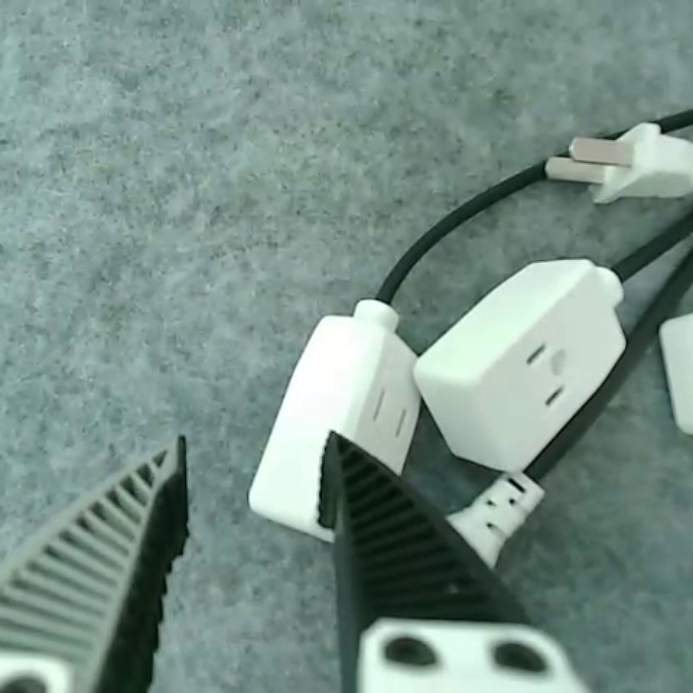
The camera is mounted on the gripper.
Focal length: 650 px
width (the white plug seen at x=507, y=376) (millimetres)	33
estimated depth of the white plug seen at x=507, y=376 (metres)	0.14
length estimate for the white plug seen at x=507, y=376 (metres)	0.06
